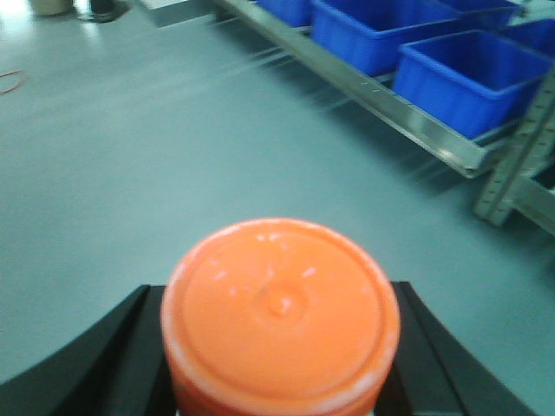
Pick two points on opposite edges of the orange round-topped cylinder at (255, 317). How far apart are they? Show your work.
Actual size ≈ 4.8 cm
Edges: (160, 317), (400, 317)
Apparent size = 400 − 160 = 240 px
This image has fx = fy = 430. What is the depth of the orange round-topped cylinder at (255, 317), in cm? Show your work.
Depth = focal length × actual size / apparent size = 430 × 4.8 / 240 = 8.6 cm
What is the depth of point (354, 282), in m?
0.092
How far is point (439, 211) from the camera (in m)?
1.561
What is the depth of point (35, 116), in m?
1.864
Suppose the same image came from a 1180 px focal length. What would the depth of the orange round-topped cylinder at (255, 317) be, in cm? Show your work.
Depth = focal length × actual size / apparent size = 1180 × 4.8 / 240 = 23.6 cm
